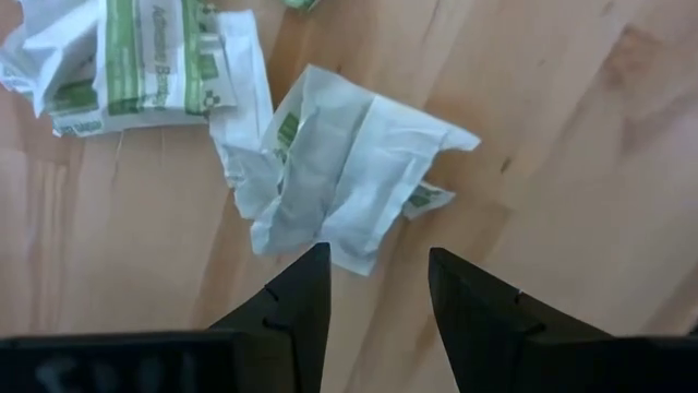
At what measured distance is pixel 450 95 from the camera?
0.104m

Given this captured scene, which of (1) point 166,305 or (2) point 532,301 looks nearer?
(2) point 532,301

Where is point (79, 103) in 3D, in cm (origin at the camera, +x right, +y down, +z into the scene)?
(-6.9, -2.5, 8.9)

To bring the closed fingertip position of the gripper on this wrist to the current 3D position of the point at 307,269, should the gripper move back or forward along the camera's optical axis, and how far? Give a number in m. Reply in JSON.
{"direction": "back", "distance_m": 0.022}

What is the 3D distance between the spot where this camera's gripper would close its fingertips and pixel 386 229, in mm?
11

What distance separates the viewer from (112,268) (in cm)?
12.0

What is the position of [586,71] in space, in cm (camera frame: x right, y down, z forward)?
(6.9, -3.8, 10.3)

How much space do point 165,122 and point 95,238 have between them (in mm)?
55

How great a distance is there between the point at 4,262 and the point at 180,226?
62mm

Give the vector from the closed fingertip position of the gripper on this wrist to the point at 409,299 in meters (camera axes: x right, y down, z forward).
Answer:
(0.011, 0.018, 0.021)

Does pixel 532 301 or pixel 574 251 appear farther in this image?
pixel 574 251

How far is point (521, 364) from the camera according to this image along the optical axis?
0.196ft

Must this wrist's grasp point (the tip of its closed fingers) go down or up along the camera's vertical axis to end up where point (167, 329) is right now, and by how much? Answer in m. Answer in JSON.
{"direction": "down", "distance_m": 0.029}

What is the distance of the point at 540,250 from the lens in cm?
12.5

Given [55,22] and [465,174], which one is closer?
[55,22]

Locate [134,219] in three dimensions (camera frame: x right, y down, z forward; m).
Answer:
(-0.070, 0.007, 0.113)

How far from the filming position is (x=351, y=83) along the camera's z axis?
9.7cm

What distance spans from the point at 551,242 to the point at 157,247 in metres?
0.136

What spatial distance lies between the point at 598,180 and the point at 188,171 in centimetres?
13.2

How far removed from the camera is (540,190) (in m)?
0.117

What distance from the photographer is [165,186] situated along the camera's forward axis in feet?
0.358

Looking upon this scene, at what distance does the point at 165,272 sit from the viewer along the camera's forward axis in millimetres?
121

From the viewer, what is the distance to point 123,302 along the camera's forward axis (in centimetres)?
12.5

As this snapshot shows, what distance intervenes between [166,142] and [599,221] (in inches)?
5.68

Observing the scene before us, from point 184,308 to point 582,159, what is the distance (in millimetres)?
146
